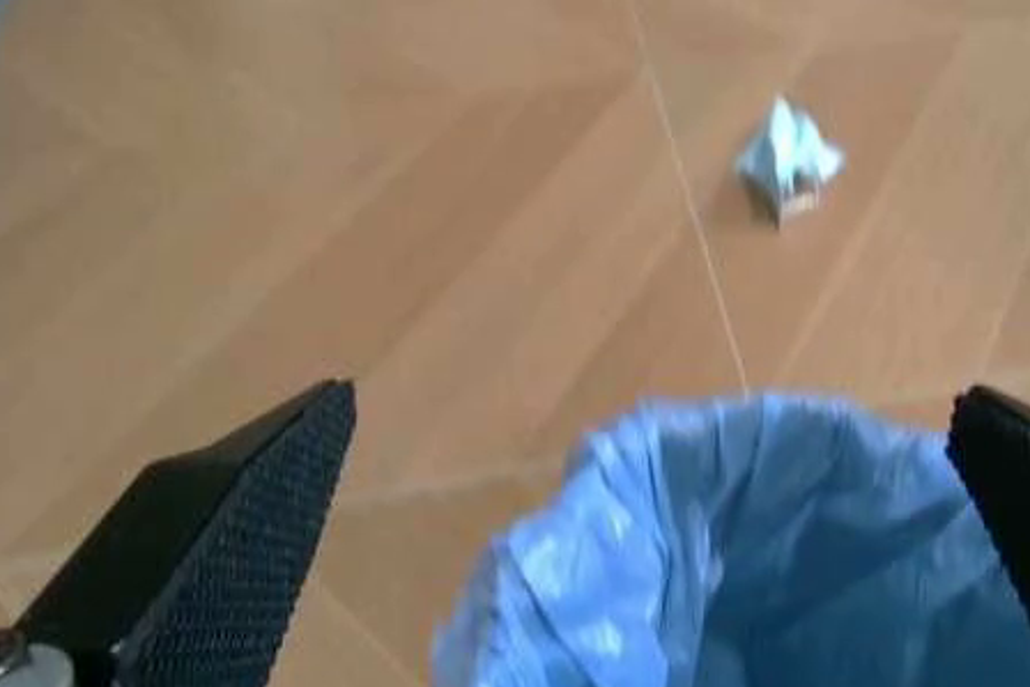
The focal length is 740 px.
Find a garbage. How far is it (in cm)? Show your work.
Pixel: (789, 164)
Edges: (764, 197), (816, 124)
Apparent size = √((816 − 764)² + (197 − 124)²) = 90 px
True size ≈ 9.0 cm
Distance from the camera = focal length × true size ÷ apparent size = 740 × 9.0 ÷ 90 = 74.0 cm
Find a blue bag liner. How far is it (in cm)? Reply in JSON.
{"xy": [748, 665], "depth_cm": 39.5}
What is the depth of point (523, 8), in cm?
90.6
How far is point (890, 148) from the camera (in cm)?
76.4
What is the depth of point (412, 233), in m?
0.72
